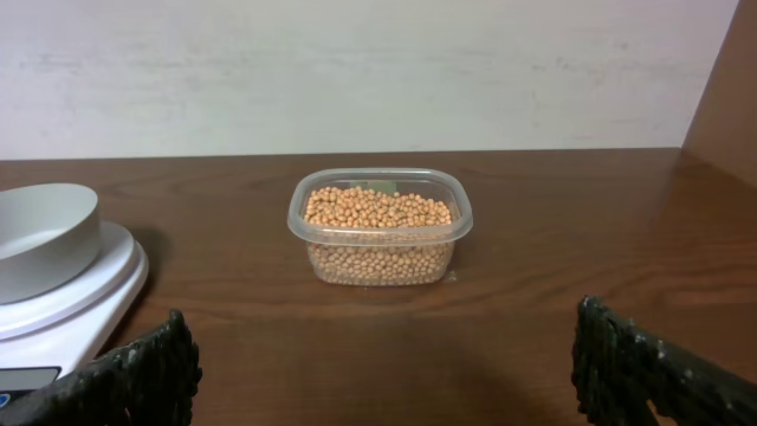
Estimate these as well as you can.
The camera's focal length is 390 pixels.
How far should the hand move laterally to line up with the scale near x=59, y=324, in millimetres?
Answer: 237 mm to the left
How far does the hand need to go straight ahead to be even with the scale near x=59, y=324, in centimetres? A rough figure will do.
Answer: 15 cm
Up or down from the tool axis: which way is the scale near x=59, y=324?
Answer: down
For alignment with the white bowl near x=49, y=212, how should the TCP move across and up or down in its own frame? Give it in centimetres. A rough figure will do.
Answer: 30 cm to the left / 7 cm down
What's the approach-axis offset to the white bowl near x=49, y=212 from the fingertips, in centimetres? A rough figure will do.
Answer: 24 cm
